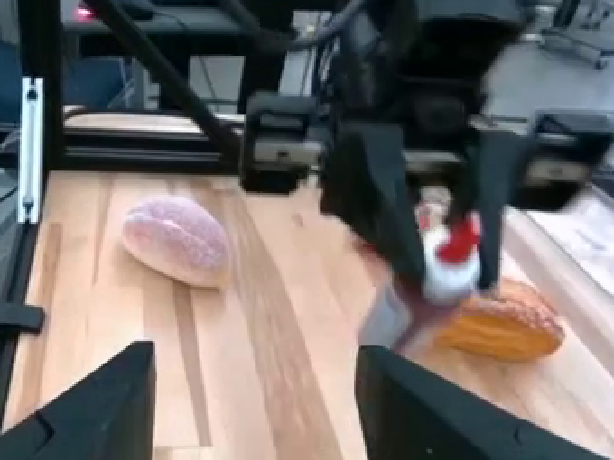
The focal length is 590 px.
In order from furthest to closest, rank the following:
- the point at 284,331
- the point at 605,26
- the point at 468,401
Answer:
the point at 605,26, the point at 284,331, the point at 468,401

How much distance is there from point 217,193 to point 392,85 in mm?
389

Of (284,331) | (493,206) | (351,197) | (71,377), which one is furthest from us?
(284,331)

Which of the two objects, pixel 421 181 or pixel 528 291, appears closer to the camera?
pixel 421 181

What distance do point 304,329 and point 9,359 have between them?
242mm

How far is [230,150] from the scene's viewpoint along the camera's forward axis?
70.0 cm

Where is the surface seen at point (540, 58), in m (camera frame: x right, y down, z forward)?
(1.677, -1.250, 4.756)

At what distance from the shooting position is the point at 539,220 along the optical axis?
76.0cm

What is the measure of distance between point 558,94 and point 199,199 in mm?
3955

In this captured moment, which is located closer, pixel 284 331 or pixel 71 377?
pixel 71 377

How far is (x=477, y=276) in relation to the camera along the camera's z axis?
10.62 inches

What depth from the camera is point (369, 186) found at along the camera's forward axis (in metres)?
0.29

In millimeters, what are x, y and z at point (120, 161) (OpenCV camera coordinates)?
(-219, -81, 666)

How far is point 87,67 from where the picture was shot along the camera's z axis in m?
1.51

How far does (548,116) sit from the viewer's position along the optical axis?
31.9 cm

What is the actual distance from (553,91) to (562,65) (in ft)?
2.07

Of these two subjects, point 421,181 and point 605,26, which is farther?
point 605,26

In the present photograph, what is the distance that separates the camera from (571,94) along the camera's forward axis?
4.18 m

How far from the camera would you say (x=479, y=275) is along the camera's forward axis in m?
0.27

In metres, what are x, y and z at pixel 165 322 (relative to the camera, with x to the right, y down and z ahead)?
(-0.119, 0.077, 0.477)

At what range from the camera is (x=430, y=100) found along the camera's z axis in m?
0.32

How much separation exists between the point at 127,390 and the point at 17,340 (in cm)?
40.6

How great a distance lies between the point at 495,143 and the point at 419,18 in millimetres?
69
